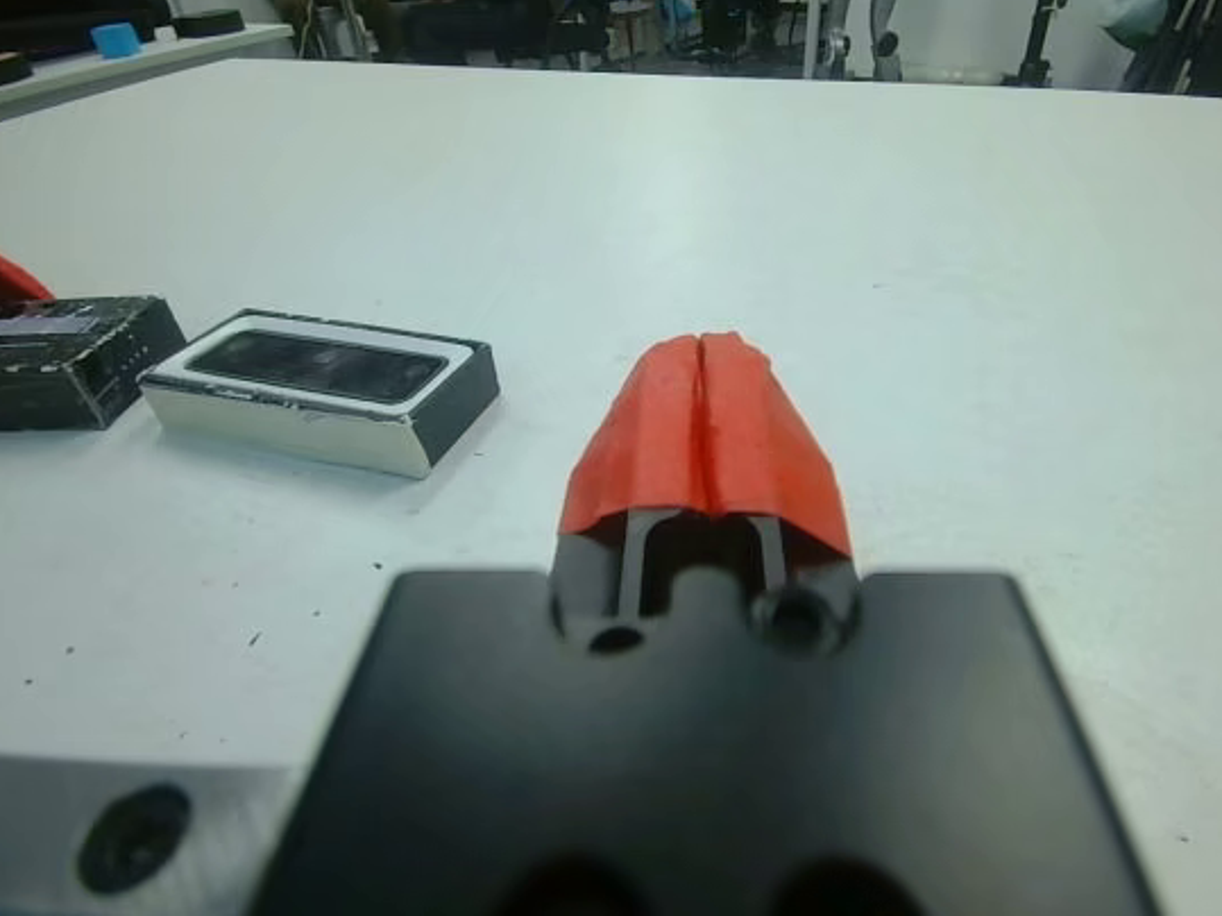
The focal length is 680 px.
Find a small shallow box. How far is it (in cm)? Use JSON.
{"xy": [318, 388], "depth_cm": 21.2}
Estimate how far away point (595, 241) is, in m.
0.37
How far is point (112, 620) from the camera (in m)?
0.17
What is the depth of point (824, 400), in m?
0.24
